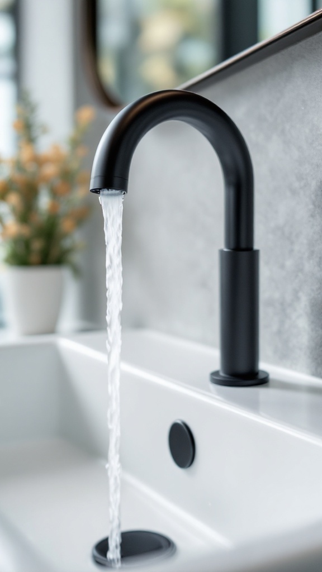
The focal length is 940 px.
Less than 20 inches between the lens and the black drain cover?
No
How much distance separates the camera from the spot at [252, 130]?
About 37.2 inches
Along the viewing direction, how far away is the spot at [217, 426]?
About 30.9 inches
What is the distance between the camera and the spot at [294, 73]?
About 34.5 inches
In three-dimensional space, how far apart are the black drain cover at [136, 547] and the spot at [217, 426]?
About 4.6 inches
